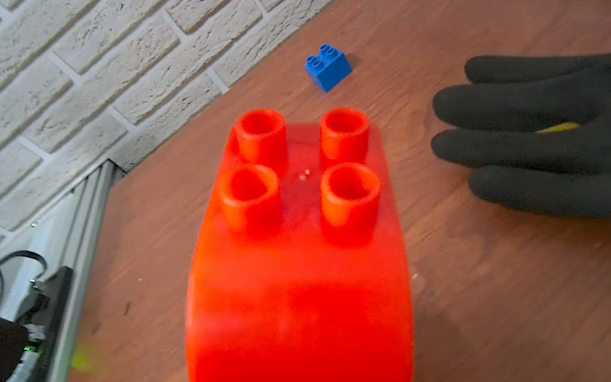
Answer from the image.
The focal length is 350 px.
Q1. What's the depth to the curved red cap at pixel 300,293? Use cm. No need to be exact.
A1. ~6 centimeters.

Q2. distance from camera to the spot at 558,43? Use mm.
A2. ~204 millimeters.

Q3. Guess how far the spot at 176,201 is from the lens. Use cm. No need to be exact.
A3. ~35 centimeters.

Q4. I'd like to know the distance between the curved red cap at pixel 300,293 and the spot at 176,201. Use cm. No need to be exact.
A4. ~32 centimeters.

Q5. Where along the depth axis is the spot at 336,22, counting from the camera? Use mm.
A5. ~400 millimeters.

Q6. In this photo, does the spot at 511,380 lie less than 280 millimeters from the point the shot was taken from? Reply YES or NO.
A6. YES.

